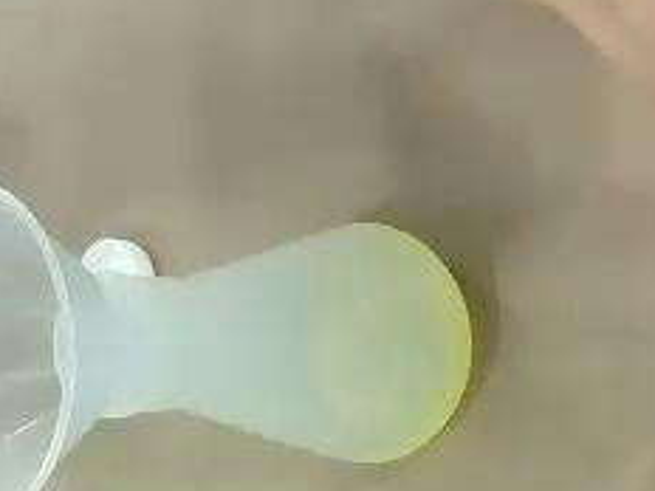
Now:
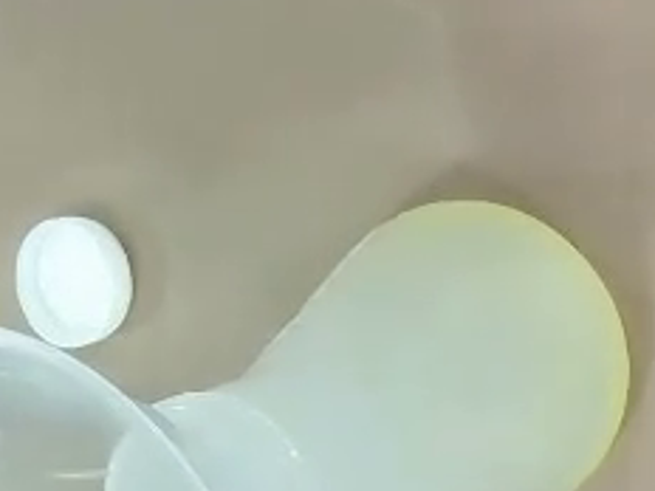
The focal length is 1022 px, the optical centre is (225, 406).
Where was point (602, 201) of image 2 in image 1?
[468, 229]
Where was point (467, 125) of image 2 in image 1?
[382, 175]
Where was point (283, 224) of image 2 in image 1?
[259, 248]
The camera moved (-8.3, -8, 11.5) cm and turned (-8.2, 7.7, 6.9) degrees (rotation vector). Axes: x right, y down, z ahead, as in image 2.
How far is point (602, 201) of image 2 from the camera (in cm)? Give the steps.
Same point in image 1: (468, 229)
Lens distortion: too large to triangulate
Depth ≈ 29.8 cm
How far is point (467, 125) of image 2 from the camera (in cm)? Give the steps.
Same point in image 1: (382, 175)
Lens distortion: too large to triangulate
Depth ≈ 31.6 cm
